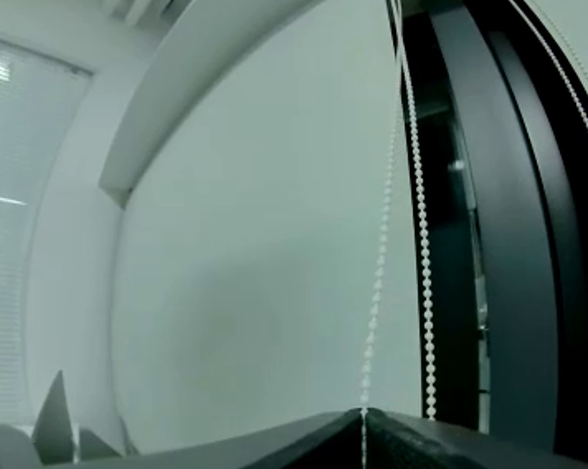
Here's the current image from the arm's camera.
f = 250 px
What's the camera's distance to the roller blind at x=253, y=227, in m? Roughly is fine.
Around 0.28 metres.
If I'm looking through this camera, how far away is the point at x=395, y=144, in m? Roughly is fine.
0.18 metres or so.
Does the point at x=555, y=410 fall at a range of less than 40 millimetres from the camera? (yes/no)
No
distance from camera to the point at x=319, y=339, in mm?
The camera is 181 millimetres from the point at x=319, y=339.
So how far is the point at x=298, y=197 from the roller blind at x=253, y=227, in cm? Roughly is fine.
Somewhere around 6 centimetres.
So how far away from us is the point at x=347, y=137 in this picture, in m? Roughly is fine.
Somewhere near 0.22 metres.
